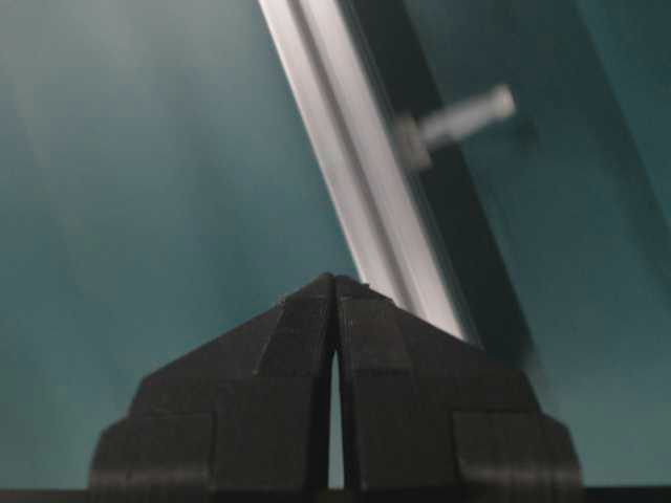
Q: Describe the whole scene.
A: A pale metallic strip with lengthwise grooves runs diagonally across a teal background, with a dark band along its right side. A small light-coloured rod sticks out to the right of the strip. Black, blocky gripper fingers fill the bottom middle of the view.
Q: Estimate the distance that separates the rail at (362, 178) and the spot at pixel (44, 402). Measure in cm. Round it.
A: approx. 22 centimeters
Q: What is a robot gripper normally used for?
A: It is used for grasping and holding objects.
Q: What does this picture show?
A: A blurry close-up from a gripper camera shows dark gripper fingers in front of a silvery rail on a teal surface.
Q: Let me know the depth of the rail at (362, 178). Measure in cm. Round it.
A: approx. 26 centimeters
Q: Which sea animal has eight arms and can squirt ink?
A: The octopus has eight arms and can squirt ink.
